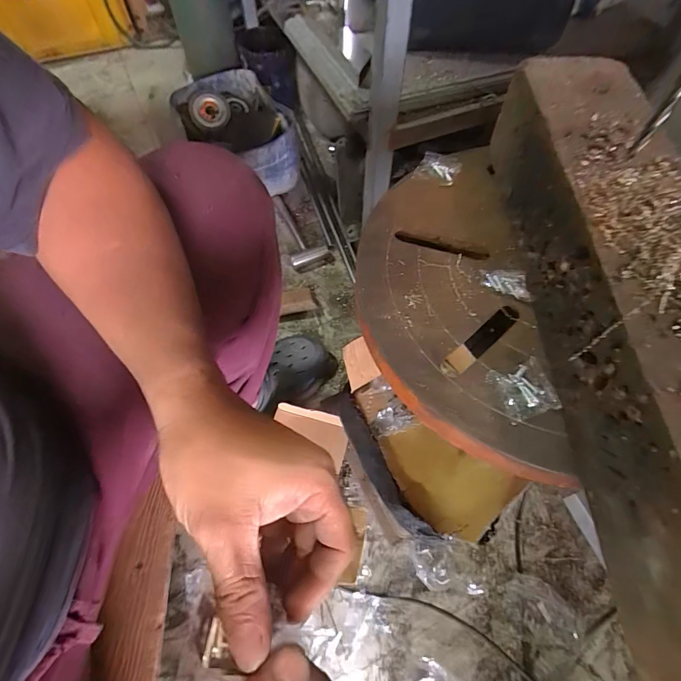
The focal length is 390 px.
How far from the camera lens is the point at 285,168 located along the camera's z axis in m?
1.00

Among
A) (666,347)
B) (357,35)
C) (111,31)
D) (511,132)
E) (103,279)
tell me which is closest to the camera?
(666,347)

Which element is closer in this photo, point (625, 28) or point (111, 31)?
point (625, 28)

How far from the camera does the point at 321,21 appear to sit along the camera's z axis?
77.7 centimetres

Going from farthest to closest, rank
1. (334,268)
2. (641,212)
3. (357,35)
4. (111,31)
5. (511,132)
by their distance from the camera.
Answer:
(111,31) → (334,268) → (357,35) → (511,132) → (641,212)

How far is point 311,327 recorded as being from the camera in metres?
0.91

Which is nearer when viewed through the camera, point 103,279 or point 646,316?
point 646,316

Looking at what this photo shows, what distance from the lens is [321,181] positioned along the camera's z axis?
1194mm

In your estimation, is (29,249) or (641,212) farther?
(29,249)

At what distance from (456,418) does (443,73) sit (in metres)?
0.68

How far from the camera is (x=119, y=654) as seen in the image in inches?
16.72

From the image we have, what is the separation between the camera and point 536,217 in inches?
10.94

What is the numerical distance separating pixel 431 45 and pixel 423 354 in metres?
0.73

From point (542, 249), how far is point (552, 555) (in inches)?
24.83

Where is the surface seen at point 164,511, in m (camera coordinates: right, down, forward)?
(-0.226, 0.219, 0.500)

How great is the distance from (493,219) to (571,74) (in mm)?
109

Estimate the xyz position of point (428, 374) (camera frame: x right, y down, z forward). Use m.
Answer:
(0.060, 0.024, 0.266)

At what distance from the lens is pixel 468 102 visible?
69.6 cm

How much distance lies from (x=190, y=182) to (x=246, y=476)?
27.3 centimetres

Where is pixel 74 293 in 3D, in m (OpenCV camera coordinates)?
(-0.196, -0.034, 0.288)

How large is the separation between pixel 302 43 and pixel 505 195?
67.6 centimetres

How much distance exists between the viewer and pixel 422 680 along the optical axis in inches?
23.31

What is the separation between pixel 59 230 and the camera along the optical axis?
27.5cm
